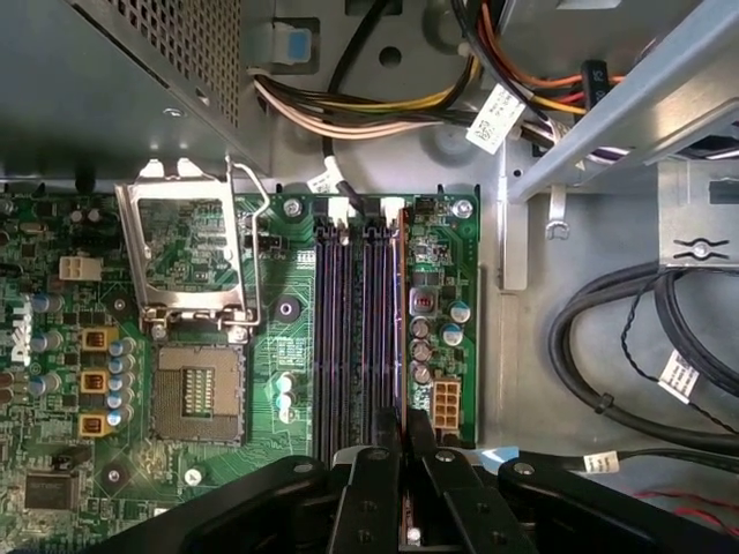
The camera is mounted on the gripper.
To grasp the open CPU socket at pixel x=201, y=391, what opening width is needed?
3.9 cm.
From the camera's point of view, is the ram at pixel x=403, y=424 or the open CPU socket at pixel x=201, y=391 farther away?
The open CPU socket.
